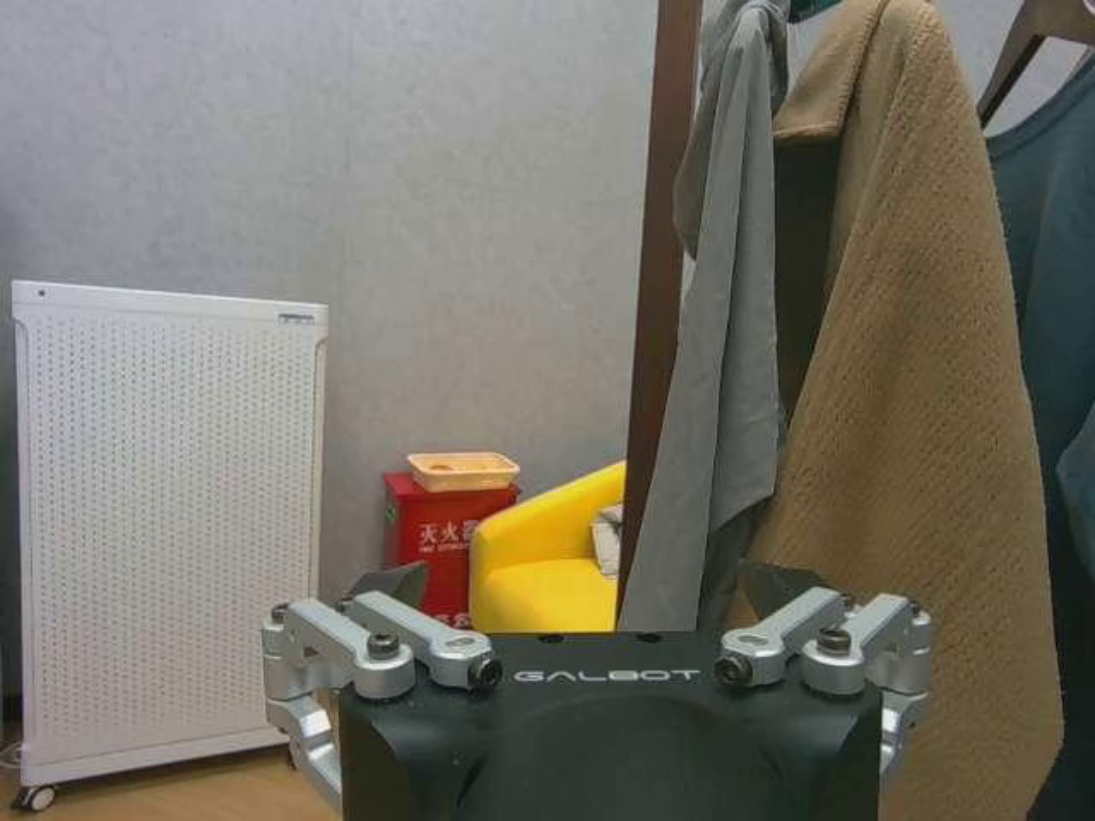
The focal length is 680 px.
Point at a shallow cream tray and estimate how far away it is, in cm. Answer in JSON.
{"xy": [464, 471], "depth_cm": 148.7}
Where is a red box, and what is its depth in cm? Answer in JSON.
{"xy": [428, 541], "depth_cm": 149.4}
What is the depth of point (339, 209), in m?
1.363
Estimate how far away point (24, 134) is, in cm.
115.8
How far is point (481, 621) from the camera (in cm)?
147.1
